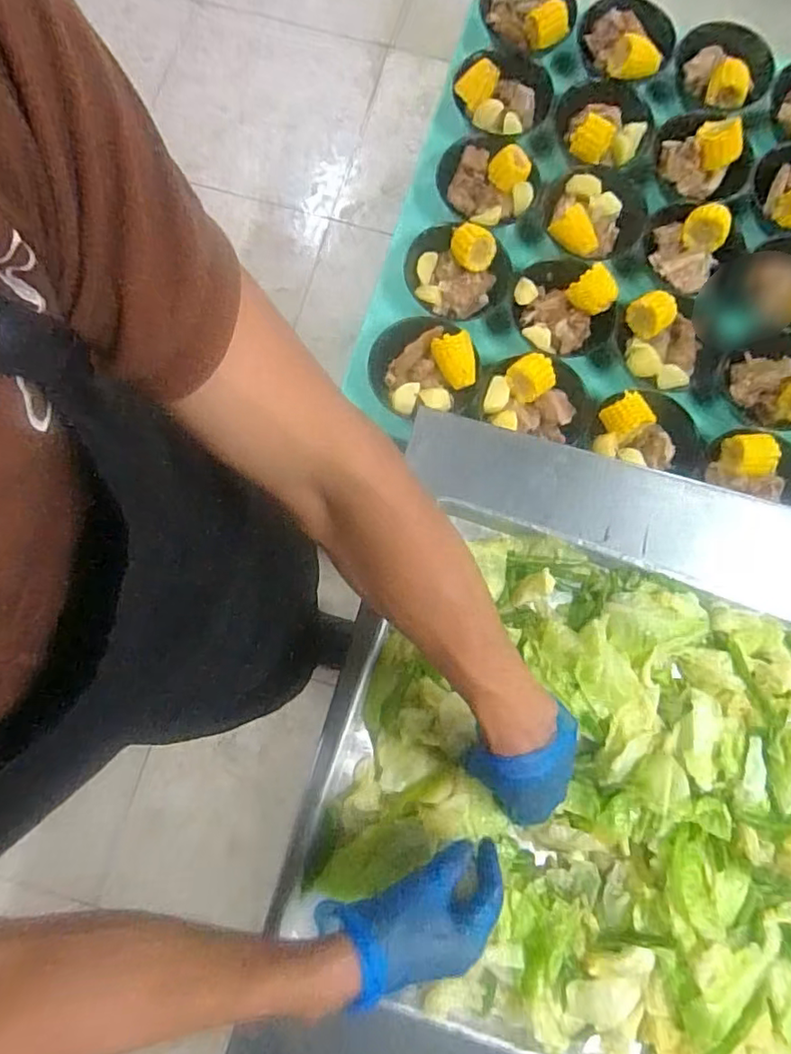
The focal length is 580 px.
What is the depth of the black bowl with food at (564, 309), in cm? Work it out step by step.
Edges: (511, 303), (616, 303)
True size ~ 13.8 cm
Size in pixels = 616 - 511 = 105 px
Depth = focal length * true size / size in pixels = 580 * 13.8 / 105 = 76.2 cm
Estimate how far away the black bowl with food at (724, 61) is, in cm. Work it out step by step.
Edges: (675, 67), (774, 67)
True size ~ 14.1 cm
Size in pixels = 774 - 675 = 99 px
Depth = focal length * true size / size in pixels = 580 * 14.1 / 99 = 82.6 cm
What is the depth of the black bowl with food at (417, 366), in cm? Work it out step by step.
Edges: (367, 368), (478, 368)
True size ~ 14.1 cm
Size in pixels = 478 - 367 = 111 px
Depth = focal length * true size / size in pixels = 580 * 14.1 / 111 = 73.7 cm
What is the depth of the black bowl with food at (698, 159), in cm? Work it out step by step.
Edges: (654, 159), (753, 159)
True size ~ 13.9 cm
Size in pixels = 753 - 654 = 99 px
Depth = focal length * true size / size in pixels = 580 * 13.9 / 99 = 81.4 cm
